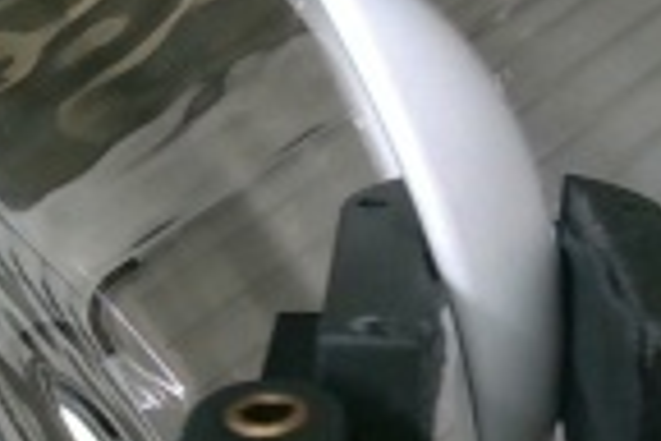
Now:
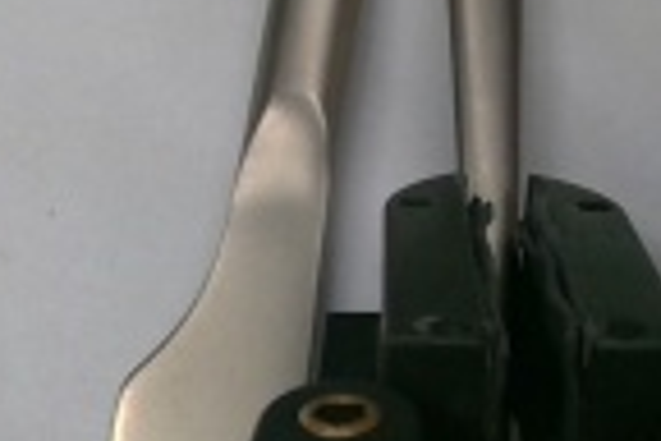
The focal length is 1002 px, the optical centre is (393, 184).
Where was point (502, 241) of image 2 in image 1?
on the gripper
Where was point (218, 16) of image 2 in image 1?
out of view
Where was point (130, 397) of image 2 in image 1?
out of view
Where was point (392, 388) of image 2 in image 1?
on the gripper
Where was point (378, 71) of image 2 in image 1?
out of view
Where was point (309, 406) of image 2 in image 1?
on the gripper
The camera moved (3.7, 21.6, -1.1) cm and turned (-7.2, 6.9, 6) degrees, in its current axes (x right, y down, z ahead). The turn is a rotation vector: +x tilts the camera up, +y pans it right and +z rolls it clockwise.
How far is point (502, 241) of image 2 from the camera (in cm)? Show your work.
Match in image 1: it moves with the camera, so can't triangulate
Depth by eye ~ 9.5 cm
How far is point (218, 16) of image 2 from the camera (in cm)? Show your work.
Match in image 1: out of view, so can't triangulate
Depth by eye ~ 12.6 cm
